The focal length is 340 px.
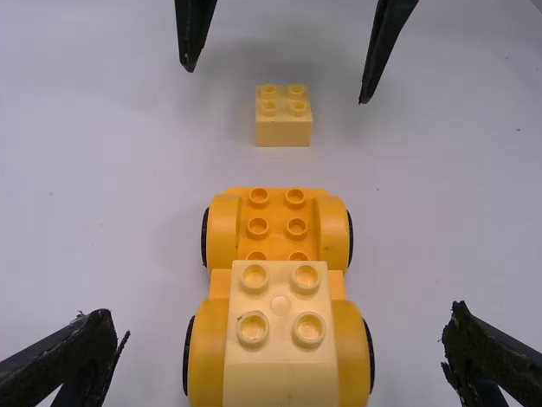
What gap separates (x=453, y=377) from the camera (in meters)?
0.089

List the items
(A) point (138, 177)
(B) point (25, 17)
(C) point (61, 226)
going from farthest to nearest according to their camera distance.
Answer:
(B) point (25, 17) > (A) point (138, 177) > (C) point (61, 226)

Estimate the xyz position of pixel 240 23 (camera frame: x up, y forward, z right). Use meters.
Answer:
(0.158, 0.299, -0.027)

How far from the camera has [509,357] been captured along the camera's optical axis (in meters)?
0.068

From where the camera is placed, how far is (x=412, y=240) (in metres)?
0.165

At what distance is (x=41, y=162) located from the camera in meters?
0.192

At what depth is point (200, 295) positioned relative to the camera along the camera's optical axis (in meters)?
0.145

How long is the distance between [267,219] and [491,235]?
115 millimetres

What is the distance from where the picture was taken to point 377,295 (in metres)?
0.147

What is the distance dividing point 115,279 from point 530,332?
0.587 feet

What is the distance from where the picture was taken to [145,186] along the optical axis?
0.598 feet

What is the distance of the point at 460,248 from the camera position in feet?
0.533

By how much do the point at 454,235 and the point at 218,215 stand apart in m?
0.119

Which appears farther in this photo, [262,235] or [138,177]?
[138,177]

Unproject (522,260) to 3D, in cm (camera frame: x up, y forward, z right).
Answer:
(-2.7, 15.9, 12.1)

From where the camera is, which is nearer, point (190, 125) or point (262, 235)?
point (262, 235)

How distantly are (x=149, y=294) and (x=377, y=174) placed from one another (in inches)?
5.27
